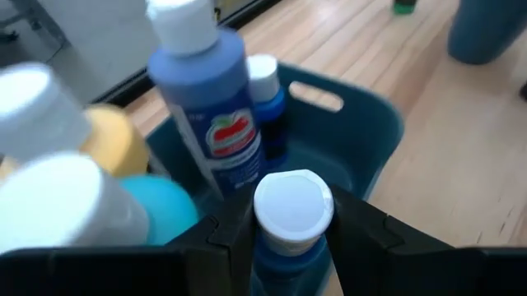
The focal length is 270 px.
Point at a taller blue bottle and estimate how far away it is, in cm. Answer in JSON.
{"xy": [198, 73], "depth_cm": 11.9}
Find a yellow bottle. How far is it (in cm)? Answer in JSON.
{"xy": [46, 124], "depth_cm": 8.2}
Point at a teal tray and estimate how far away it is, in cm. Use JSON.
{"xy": [342, 142], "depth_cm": 22.3}
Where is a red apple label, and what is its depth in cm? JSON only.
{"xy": [231, 132], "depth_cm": 14.7}
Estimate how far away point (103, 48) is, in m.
2.066
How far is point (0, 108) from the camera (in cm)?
7.3
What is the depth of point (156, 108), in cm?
31.6
